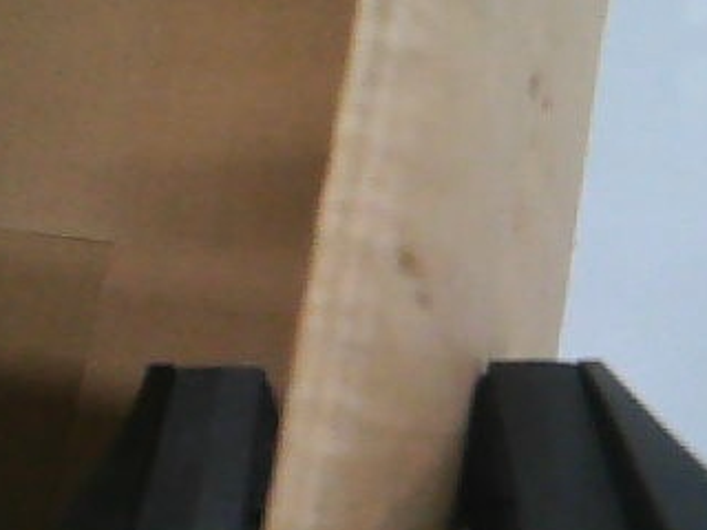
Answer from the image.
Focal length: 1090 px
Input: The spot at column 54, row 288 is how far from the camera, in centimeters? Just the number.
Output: 35.7
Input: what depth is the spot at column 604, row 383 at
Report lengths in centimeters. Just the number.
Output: 10.4
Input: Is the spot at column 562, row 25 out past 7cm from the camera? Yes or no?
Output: Yes
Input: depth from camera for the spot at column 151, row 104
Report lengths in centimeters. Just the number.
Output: 35.7
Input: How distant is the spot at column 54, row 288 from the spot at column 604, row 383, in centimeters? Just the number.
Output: 27.9
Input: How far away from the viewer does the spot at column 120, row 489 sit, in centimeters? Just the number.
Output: 9.2
